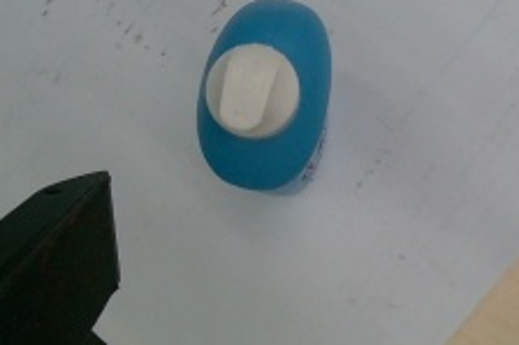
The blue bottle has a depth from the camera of 7 inches.
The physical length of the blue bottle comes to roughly 3 inches.
